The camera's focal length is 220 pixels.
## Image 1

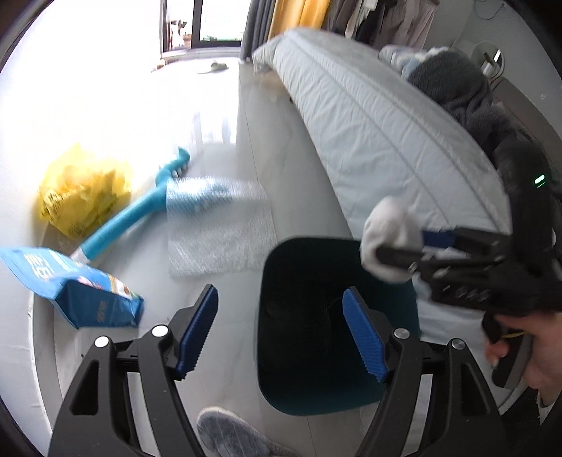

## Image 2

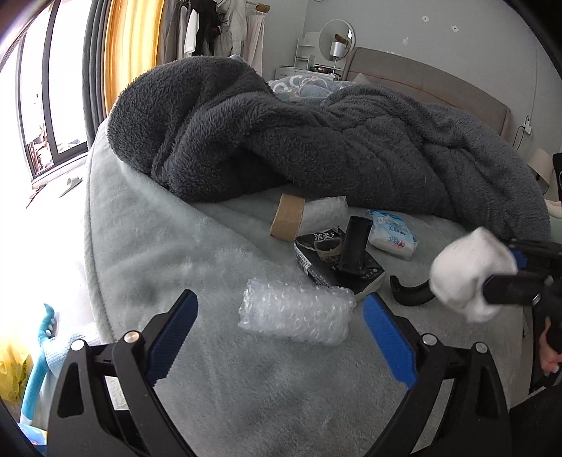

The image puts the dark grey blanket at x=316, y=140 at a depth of 215 millimeters.
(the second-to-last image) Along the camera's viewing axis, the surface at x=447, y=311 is 202 millimeters out.
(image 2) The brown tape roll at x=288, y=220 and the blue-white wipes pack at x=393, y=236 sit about 112 millimeters from each other.
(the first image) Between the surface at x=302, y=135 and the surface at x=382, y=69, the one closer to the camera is the surface at x=382, y=69.
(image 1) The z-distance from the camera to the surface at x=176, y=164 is 619 millimeters.
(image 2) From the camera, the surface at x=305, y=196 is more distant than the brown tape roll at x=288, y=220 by 100 millimeters.
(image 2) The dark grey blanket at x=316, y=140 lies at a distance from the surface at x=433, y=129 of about 290 millimeters.
